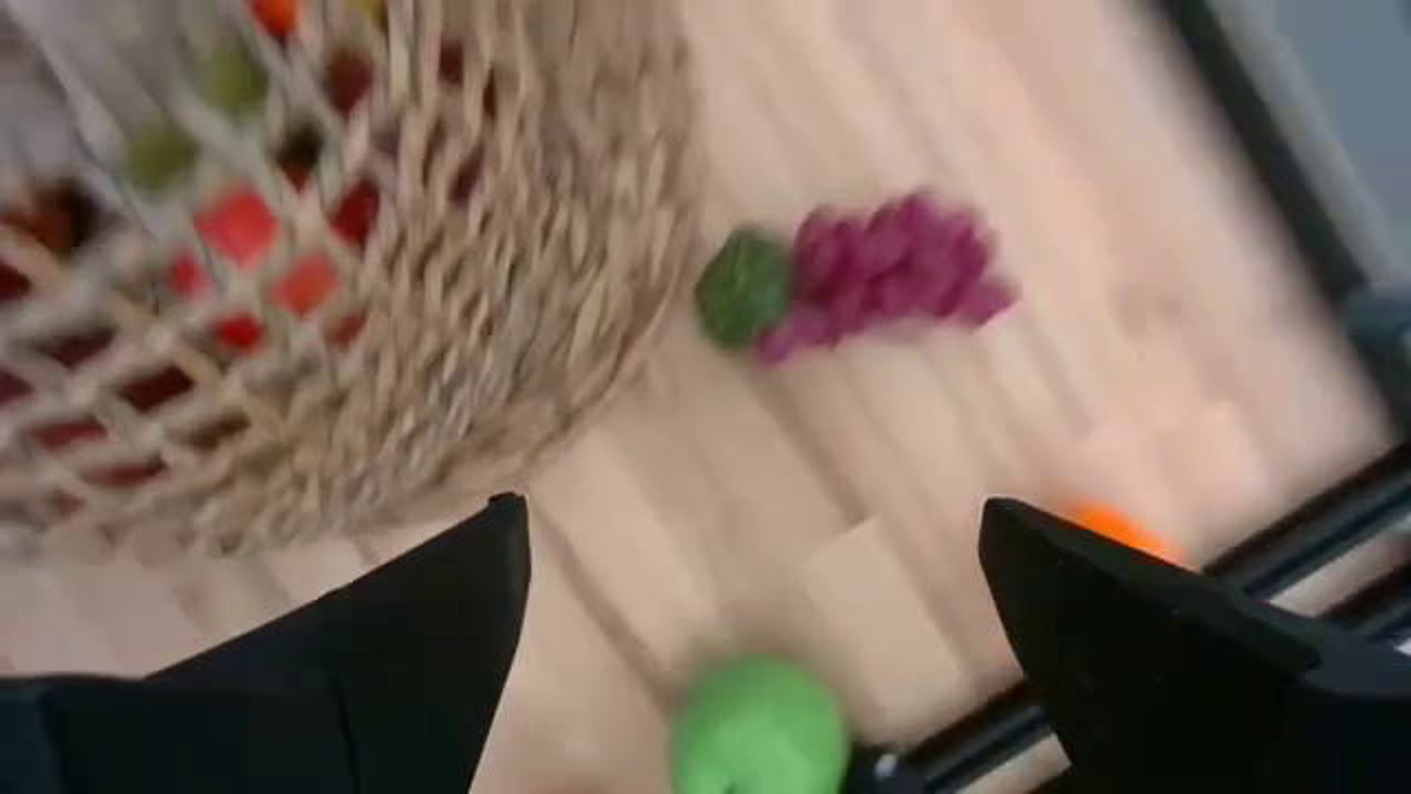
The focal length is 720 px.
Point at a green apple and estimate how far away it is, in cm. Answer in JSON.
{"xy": [757, 726], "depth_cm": 30.2}
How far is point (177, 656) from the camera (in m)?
0.361
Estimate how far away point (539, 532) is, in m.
0.360
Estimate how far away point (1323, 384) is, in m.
0.354
